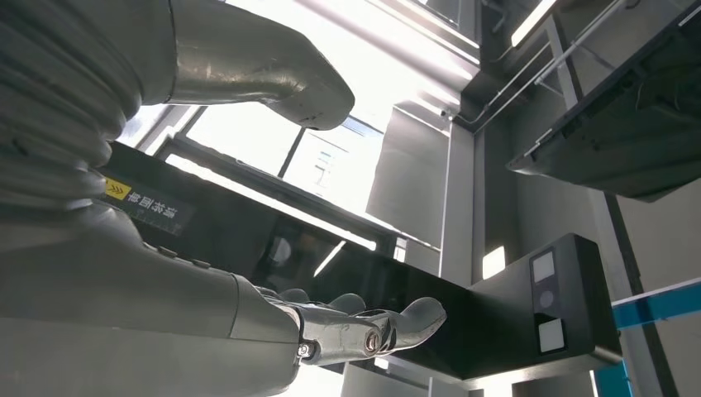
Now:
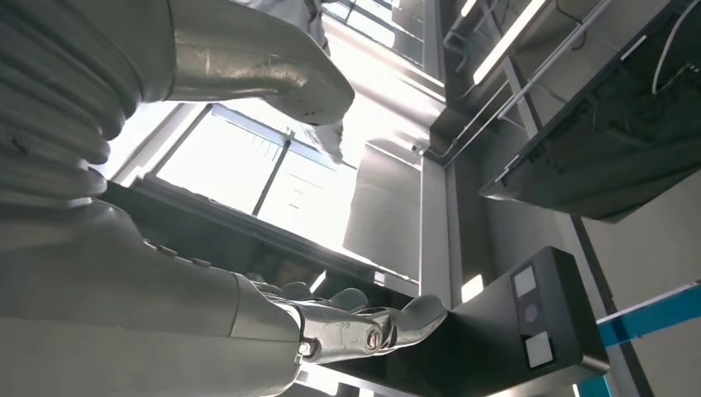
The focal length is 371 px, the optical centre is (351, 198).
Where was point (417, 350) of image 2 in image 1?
hidden
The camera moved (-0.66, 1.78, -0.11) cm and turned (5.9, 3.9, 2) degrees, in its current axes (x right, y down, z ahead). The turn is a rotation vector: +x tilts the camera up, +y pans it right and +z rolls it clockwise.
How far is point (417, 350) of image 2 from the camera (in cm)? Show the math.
Match in image 1: hidden, so can't triangulate
Estimated depth: about 48.1 cm
